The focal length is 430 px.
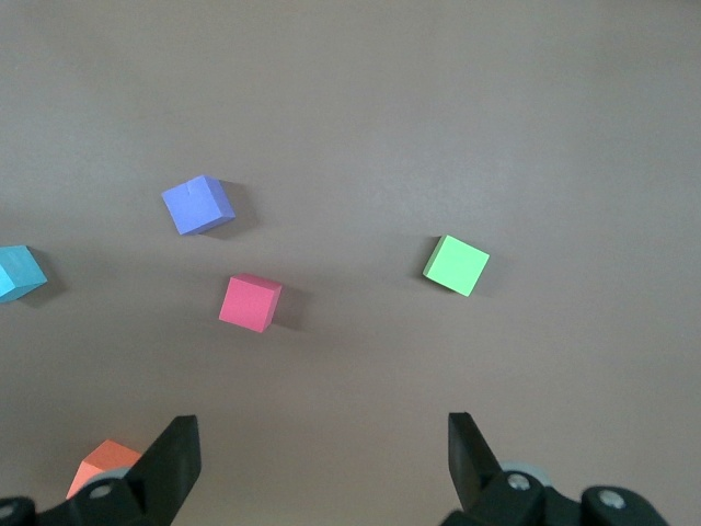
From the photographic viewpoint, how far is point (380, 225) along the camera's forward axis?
0.600 m

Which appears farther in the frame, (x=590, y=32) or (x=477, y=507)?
(x=590, y=32)

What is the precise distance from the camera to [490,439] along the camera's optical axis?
0.625 m

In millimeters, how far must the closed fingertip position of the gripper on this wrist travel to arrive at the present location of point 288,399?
494

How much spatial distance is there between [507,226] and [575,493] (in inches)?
16.31

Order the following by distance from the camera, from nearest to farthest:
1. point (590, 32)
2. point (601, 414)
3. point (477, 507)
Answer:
point (477, 507) → point (590, 32) → point (601, 414)

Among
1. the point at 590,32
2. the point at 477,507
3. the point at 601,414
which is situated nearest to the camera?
the point at 477,507

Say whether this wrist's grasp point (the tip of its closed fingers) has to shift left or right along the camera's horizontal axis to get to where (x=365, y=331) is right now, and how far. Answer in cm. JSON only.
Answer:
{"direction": "right", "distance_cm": 2.8}

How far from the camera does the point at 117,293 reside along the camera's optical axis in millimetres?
623

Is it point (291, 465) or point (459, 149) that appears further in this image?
point (291, 465)

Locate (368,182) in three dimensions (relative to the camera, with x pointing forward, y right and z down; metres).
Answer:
(0.594, 0.021, -0.115)

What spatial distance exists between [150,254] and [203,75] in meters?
0.266

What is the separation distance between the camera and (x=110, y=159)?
60.4 cm

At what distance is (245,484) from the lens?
0.646 metres

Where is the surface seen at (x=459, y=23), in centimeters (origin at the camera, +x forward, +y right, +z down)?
(56.8, 14.3, -32.6)

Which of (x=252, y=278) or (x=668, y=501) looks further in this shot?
(x=668, y=501)

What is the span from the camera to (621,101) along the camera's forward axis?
0.569 metres

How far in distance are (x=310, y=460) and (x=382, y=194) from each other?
0.411 metres

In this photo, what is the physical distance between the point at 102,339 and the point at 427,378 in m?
0.488

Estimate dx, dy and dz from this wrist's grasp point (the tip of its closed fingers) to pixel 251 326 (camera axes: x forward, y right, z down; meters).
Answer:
(0.395, -0.123, 0.021)

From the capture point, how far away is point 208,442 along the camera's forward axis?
2.102ft

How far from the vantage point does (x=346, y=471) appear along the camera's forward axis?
0.638 m

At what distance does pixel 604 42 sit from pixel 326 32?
37.3 cm

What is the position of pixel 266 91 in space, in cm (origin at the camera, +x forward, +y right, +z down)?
(58.7, -12.0, -24.1)

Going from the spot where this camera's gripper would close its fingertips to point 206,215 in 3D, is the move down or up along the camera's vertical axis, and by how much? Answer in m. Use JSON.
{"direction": "up", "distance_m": 0.124}

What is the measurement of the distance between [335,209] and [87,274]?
0.381 metres

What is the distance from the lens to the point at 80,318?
0.629 m
